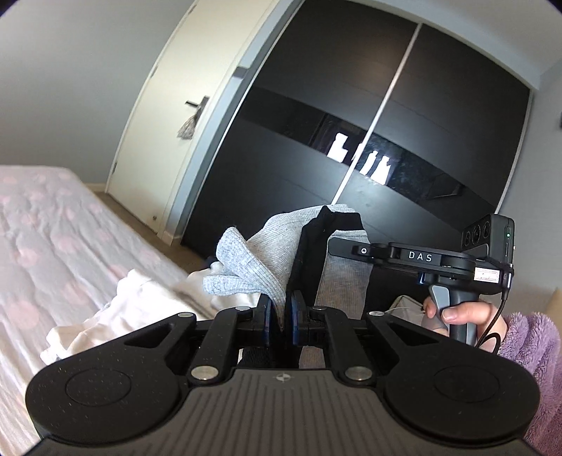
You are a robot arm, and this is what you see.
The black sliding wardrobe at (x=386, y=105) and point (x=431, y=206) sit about 653 millimeters from each other.
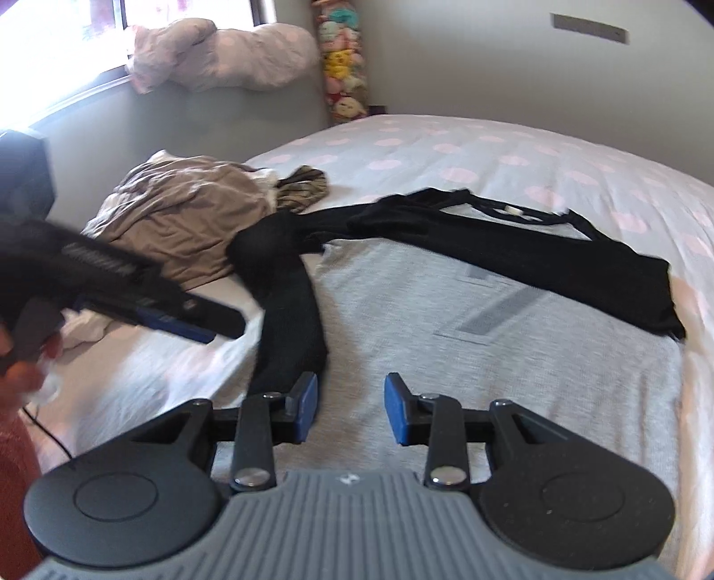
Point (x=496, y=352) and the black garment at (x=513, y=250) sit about 143 millimeters from each other.
